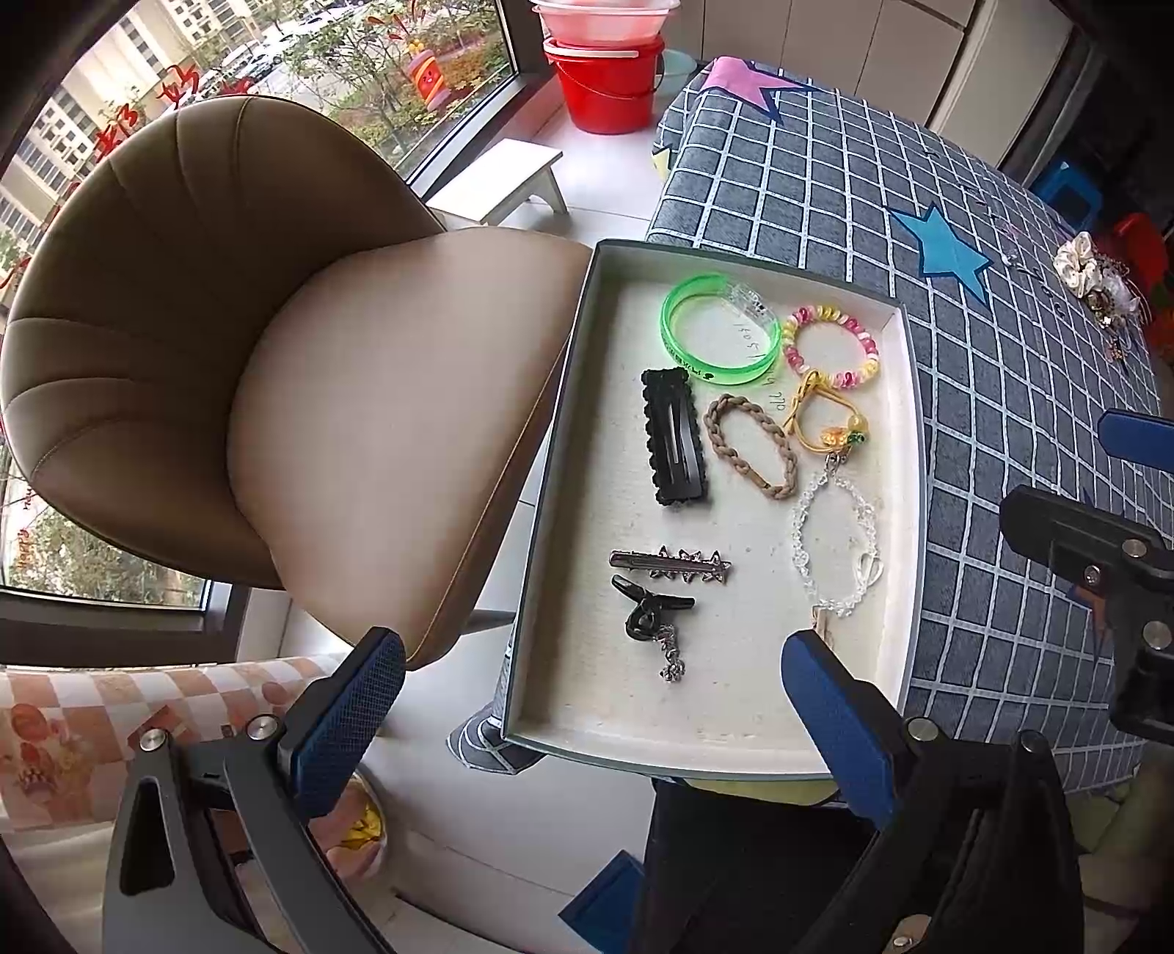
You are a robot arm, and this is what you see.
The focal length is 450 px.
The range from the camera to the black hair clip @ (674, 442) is 17.6cm.
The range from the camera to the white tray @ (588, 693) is 16.5cm.
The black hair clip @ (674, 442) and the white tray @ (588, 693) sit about 10.5cm from each other.
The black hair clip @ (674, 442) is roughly 2.0cm across.
